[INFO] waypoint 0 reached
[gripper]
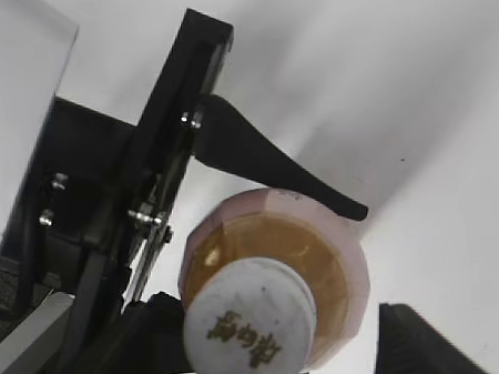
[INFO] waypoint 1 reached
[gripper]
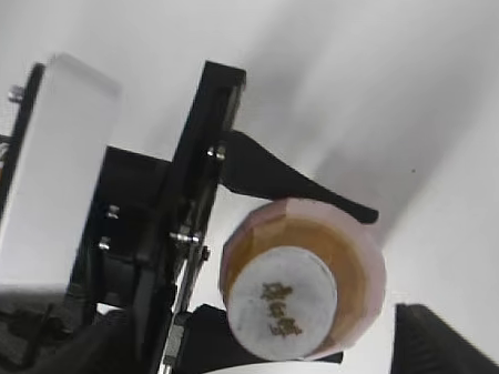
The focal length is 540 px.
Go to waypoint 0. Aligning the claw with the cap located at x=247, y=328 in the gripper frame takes 4 millimetres left and 8 millimetres up.
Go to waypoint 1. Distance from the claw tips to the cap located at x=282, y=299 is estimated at 23 millimetres.
